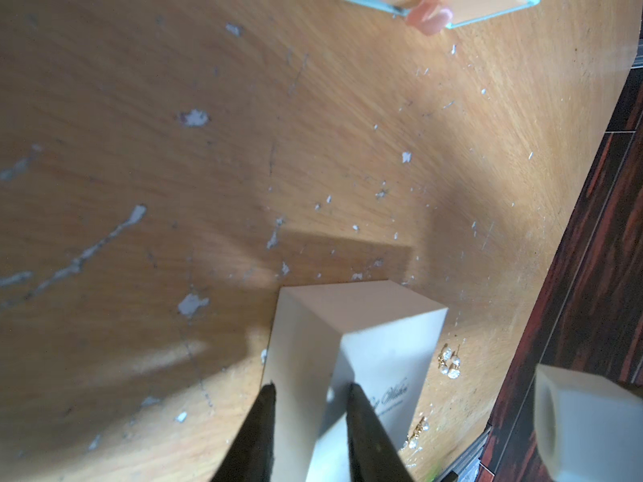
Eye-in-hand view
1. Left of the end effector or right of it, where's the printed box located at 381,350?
Right.
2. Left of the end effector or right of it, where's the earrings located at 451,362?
Right.
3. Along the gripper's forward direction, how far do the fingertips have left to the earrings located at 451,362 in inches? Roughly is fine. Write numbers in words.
Five inches.
